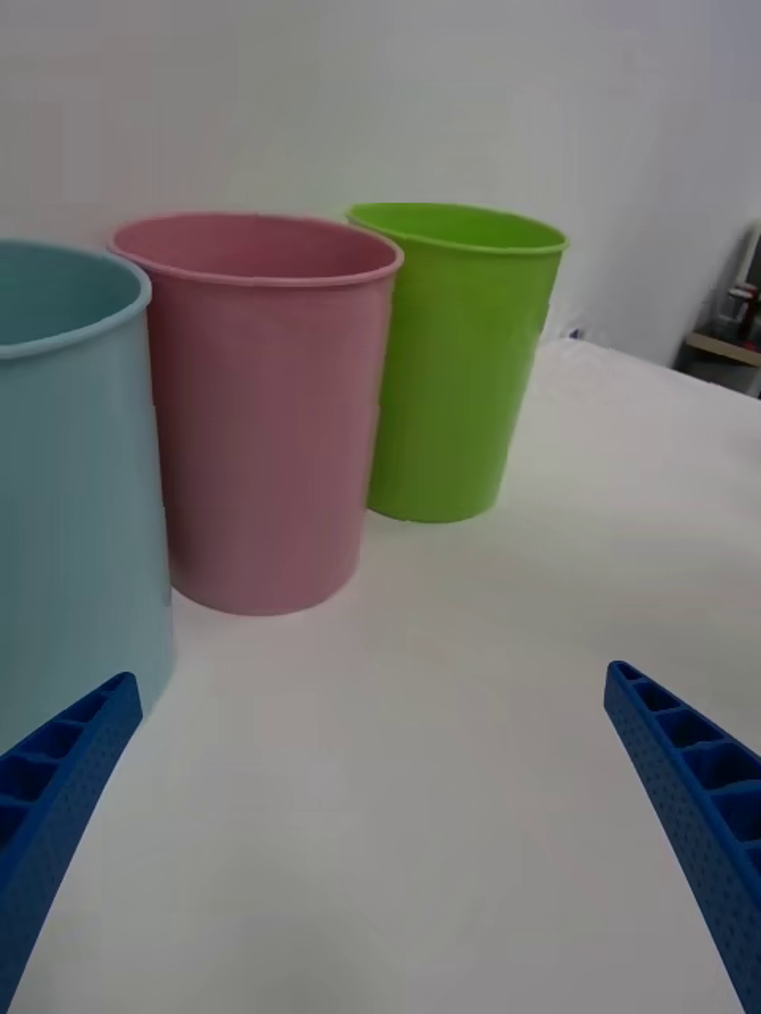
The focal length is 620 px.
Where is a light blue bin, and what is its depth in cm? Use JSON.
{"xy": [83, 544], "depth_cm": 26.3}
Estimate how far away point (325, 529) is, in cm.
39.8
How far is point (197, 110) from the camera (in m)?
0.388
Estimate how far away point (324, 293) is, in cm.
30.0
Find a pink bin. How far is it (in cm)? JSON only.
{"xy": [268, 368], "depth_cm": 31.5}
